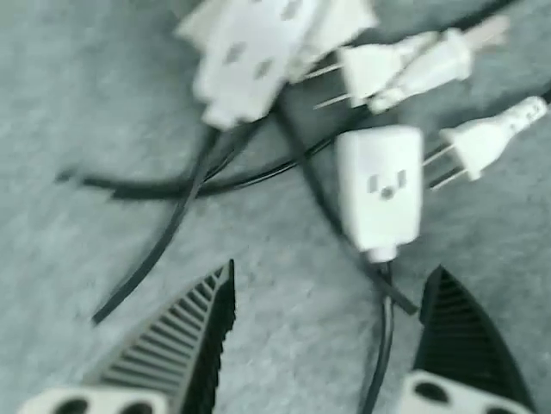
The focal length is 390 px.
Find which of the spot at [289, 385] and the spot at [377, 239] lies farther from the camera.
[a] the spot at [289, 385]
[b] the spot at [377, 239]
a

